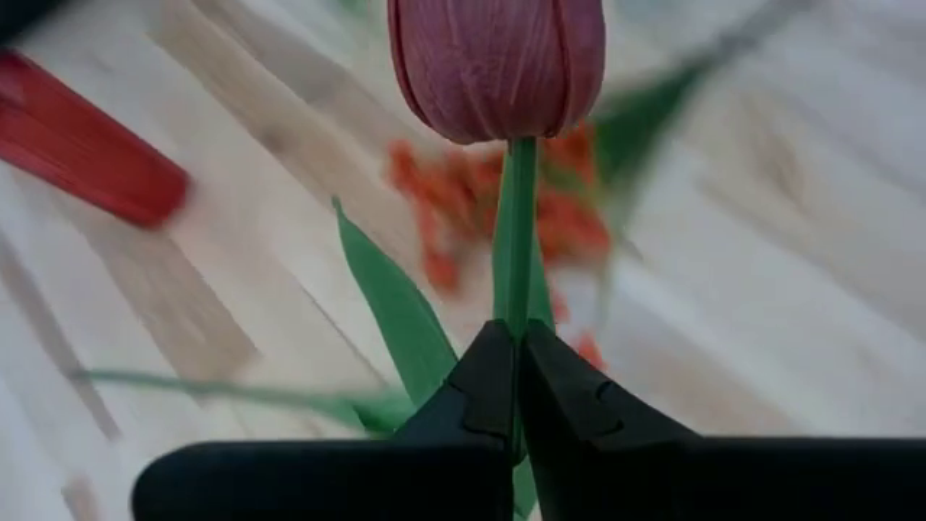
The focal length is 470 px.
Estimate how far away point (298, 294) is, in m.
0.286
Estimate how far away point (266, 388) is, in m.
0.269
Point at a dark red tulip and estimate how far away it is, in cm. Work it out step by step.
Position in the image: (497, 58)
Edges: (397, 72), (602, 72)
Size in the image = 602 − 397 = 205 px
Actual size ≈ 4.0 cm
Distance = focal length × actual size ÷ size in the image = 470 × 4.0 ÷ 205 = 9.2 cm
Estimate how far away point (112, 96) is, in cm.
38.3
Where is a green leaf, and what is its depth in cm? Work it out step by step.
Position in the image: (423, 353)
Edges: (369, 306), (414, 285)
Size in the image = √((414 − 369)² + (306 − 285)²) = 50 px
Actual size ≈ 2.9 cm
Distance = focal length × actual size ÷ size in the image = 470 × 2.9 ÷ 50 = 27.3 cm
